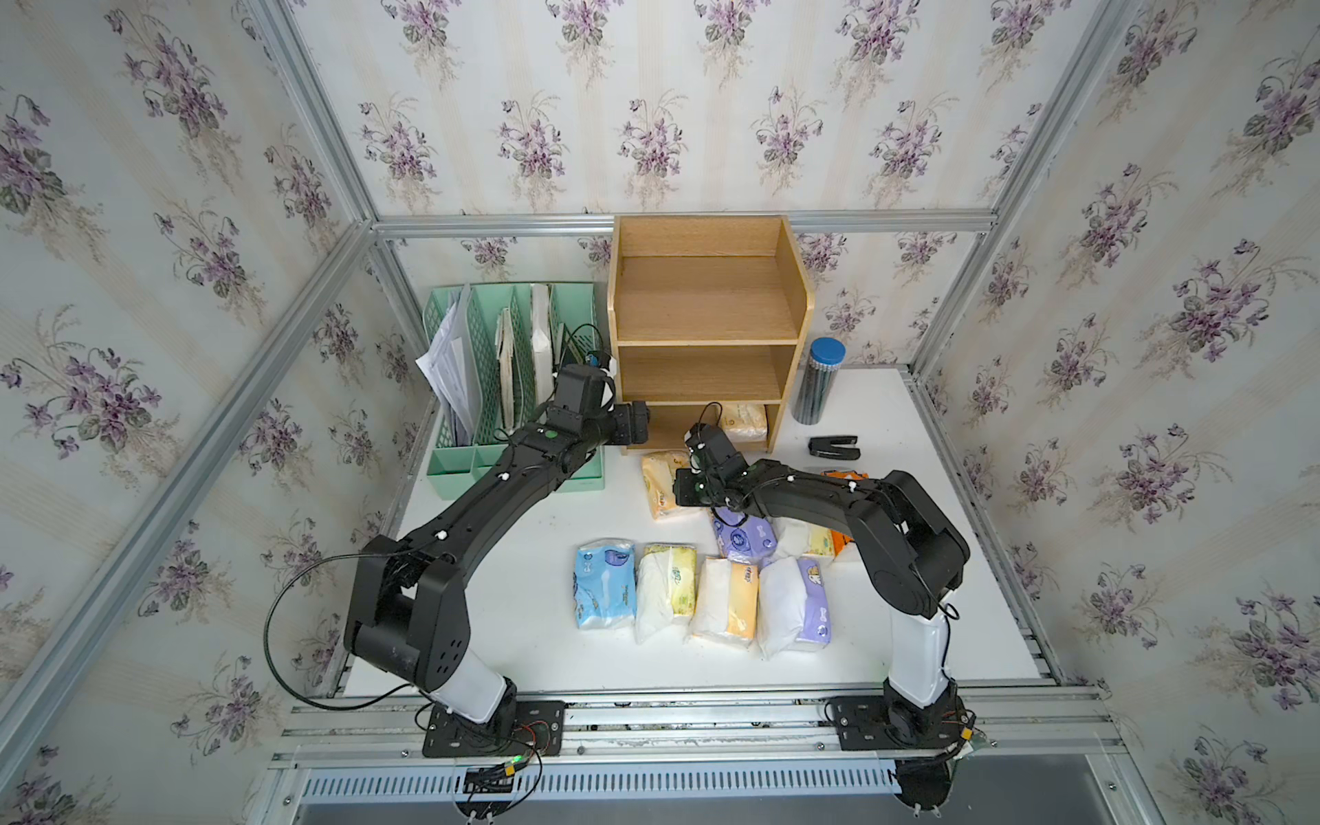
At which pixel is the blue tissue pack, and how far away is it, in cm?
(603, 563), 86.1 cm
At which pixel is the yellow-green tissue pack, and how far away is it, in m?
(664, 570), 0.848 m
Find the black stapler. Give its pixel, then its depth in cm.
(833, 446), 106.4 cm
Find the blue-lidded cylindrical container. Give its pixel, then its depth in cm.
(826, 355), 99.0 cm
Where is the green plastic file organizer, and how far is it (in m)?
(497, 352), 0.961 m
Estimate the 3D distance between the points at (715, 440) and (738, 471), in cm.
6.0
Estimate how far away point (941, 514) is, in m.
0.542
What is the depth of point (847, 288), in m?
1.113
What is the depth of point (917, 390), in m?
1.246
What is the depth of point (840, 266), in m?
1.074
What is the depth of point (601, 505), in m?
1.007
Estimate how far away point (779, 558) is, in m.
0.850
